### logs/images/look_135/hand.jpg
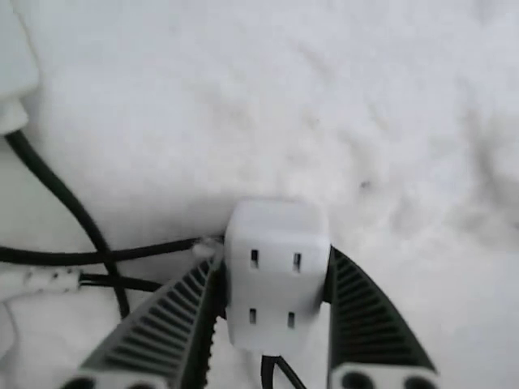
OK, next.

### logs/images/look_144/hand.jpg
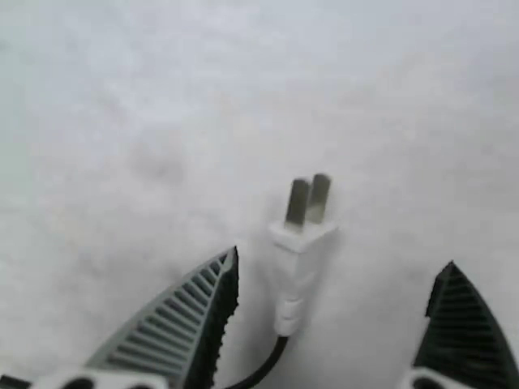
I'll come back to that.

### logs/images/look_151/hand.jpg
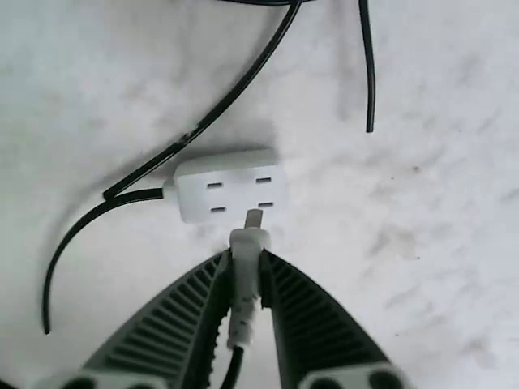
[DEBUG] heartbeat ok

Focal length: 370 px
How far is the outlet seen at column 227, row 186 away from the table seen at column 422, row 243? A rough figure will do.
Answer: approximately 12 centimeters
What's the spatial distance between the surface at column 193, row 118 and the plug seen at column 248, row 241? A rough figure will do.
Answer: approximately 8 centimeters
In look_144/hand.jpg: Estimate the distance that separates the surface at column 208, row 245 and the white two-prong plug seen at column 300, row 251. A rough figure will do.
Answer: approximately 4 centimeters
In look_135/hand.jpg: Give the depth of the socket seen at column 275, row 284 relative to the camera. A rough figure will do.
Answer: approximately 12 centimeters
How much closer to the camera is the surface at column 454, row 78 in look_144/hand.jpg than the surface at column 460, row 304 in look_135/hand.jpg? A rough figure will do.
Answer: 3 centimeters
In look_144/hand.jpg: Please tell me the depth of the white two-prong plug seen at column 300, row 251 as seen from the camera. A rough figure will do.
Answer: approximately 13 centimeters
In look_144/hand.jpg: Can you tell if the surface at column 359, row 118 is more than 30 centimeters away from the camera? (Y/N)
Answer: N
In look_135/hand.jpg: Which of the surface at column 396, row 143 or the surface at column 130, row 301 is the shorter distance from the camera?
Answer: the surface at column 396, row 143
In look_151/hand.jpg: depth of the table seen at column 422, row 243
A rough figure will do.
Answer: approximately 21 centimeters
